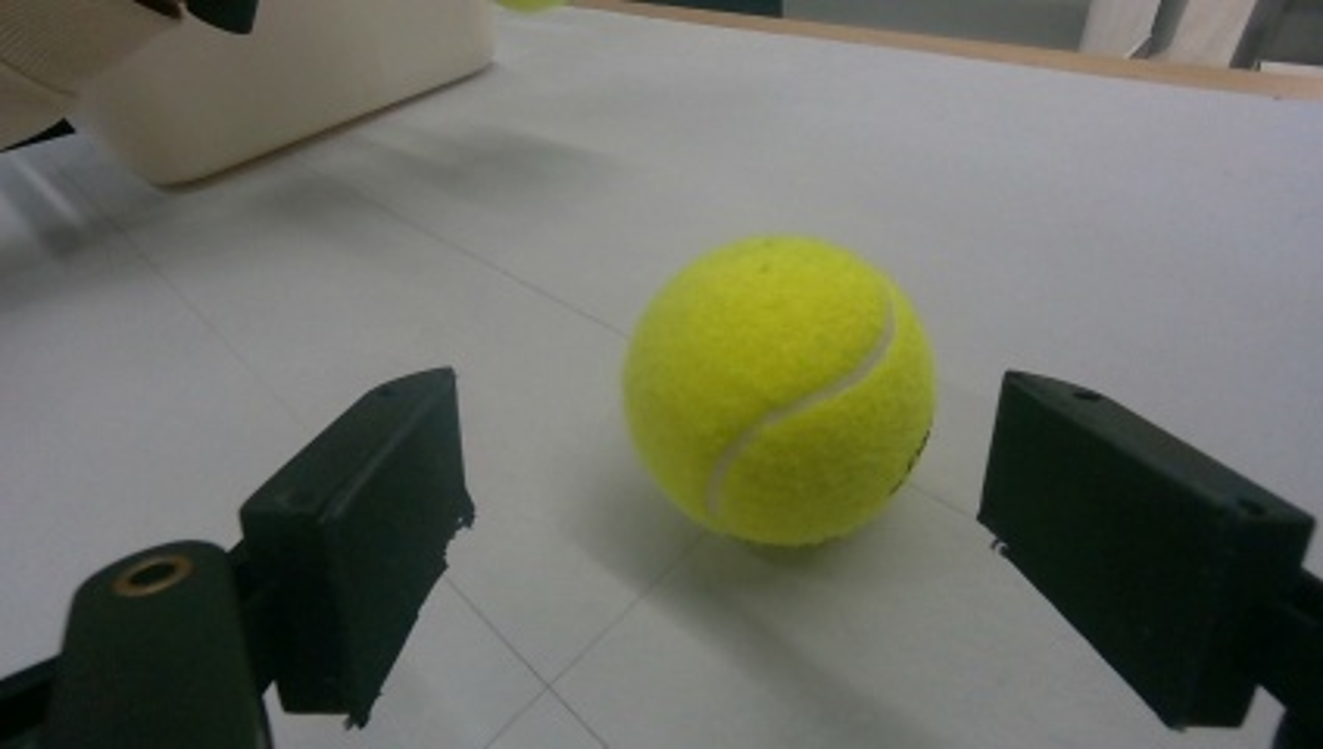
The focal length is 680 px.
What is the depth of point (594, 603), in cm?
15.3
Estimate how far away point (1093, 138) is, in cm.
29.7
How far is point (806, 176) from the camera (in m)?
0.300
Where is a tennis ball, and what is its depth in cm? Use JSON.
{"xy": [778, 360], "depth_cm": 12.1}
